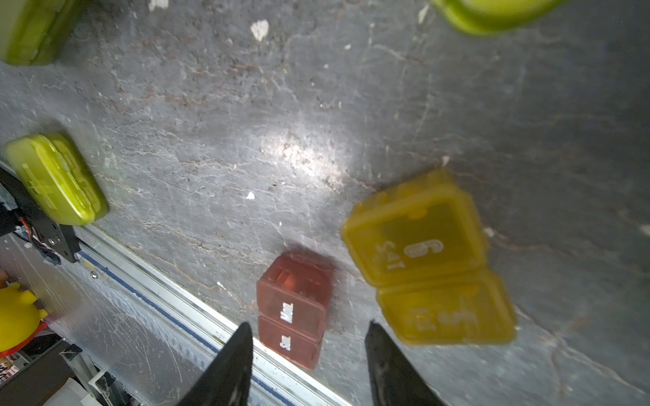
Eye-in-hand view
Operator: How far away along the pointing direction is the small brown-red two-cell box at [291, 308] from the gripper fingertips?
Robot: about 0.9 inches
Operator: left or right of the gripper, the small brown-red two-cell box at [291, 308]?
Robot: left
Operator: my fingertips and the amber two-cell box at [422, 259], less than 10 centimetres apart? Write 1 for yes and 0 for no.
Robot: 1
